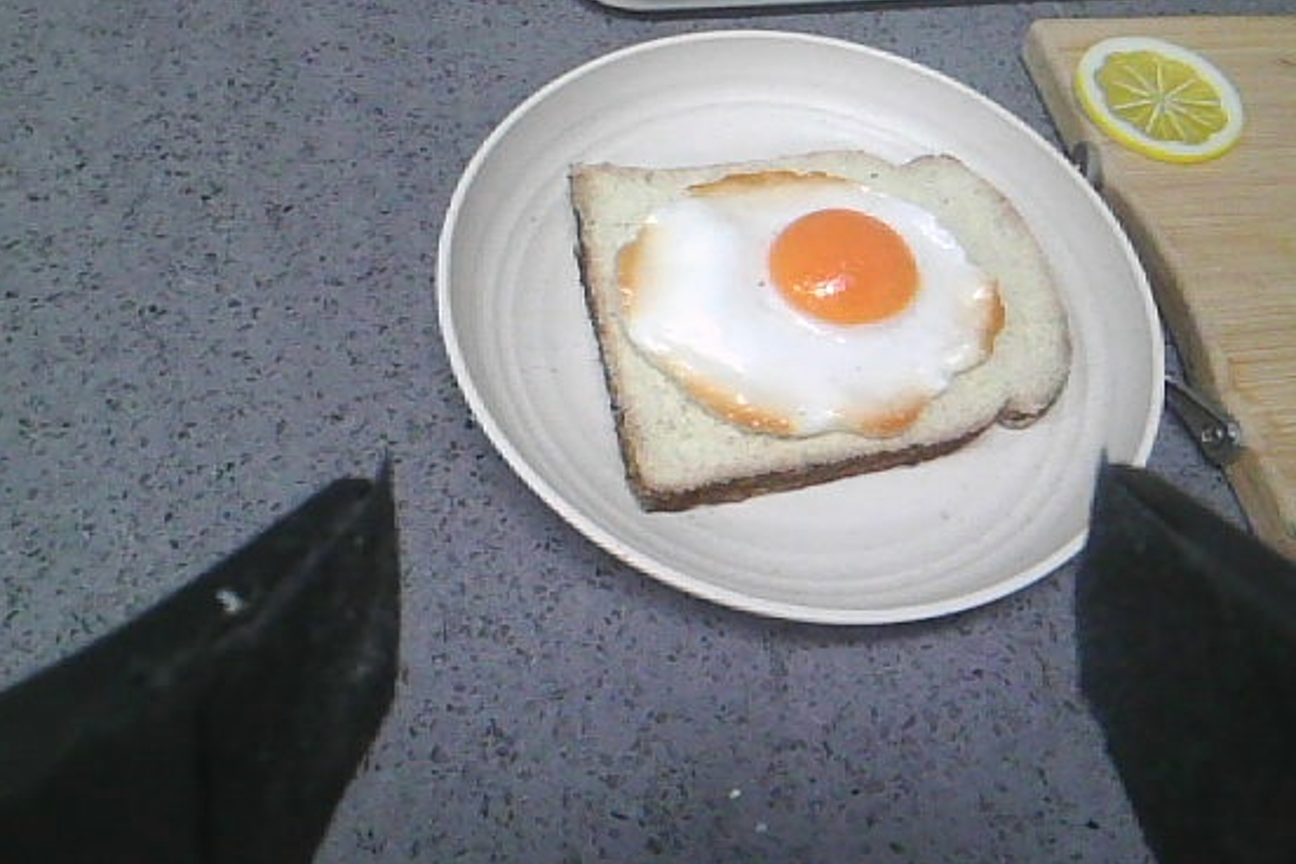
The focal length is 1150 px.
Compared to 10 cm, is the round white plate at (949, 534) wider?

Yes.

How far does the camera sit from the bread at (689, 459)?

Approximately 28.3 cm.

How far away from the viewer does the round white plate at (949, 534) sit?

It's 29.6 cm away.

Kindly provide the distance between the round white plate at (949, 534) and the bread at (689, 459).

Best guess: 7.1 cm.

